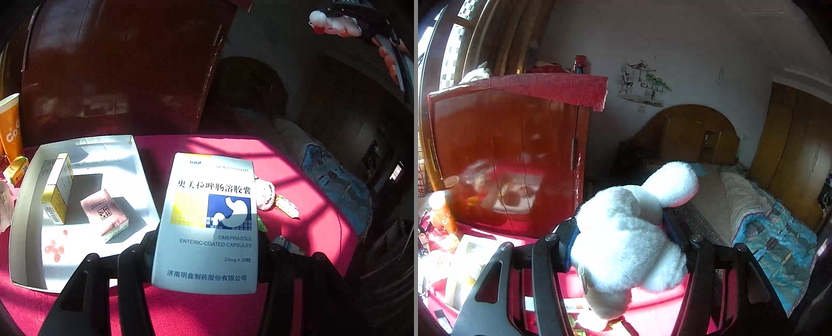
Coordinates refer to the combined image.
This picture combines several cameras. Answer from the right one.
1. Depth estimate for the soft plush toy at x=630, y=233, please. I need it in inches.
3.0 inches
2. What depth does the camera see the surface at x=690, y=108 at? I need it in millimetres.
1774 millimetres
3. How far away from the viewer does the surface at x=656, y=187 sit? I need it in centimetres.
12.1 centimetres
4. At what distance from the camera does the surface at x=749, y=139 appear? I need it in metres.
2.335 metres
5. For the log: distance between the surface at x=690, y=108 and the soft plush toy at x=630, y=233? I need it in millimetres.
2057 millimetres
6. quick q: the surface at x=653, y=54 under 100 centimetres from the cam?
nope
